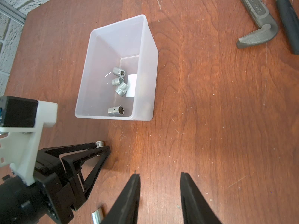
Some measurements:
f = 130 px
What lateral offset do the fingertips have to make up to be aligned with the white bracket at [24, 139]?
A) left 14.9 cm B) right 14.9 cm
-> A
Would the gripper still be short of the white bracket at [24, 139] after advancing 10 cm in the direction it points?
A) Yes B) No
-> B
